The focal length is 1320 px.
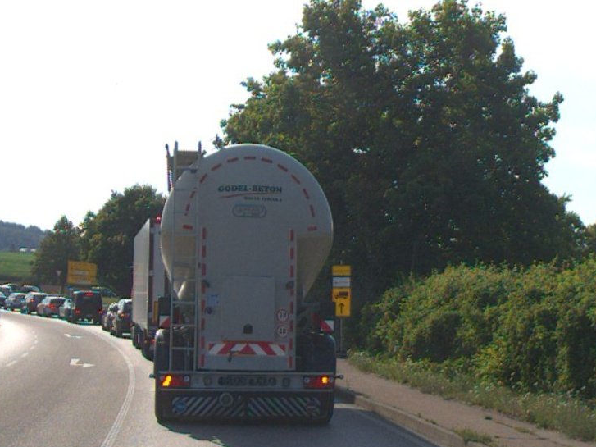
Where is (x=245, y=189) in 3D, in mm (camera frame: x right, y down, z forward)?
(-724, -447, 18374)

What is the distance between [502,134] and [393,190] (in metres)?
4.66

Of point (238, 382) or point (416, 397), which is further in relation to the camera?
point (416, 397)

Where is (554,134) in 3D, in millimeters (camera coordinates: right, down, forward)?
(9539, -3148, 49481)

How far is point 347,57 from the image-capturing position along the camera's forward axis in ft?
158

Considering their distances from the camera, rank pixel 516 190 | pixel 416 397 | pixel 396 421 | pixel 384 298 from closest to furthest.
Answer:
pixel 396 421, pixel 416 397, pixel 384 298, pixel 516 190

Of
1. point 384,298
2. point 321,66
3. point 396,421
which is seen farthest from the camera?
point 321,66

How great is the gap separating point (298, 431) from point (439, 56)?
101 ft

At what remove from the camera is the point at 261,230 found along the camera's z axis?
18.3 meters

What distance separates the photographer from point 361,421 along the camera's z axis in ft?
63.1

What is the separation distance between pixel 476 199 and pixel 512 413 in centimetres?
2422

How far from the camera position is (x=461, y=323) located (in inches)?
1108

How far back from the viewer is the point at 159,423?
58.9ft

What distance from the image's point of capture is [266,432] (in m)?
17.1

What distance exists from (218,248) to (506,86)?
32.2 m

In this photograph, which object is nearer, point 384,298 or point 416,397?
point 416,397

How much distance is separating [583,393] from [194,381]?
6.08m

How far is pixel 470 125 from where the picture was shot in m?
46.7

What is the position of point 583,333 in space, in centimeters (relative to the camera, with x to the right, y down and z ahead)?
(432, 158, 1997)

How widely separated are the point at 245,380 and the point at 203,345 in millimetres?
726

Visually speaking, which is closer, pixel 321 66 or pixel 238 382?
pixel 238 382

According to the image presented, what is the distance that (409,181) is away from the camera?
43279mm

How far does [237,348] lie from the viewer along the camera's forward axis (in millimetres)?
17867
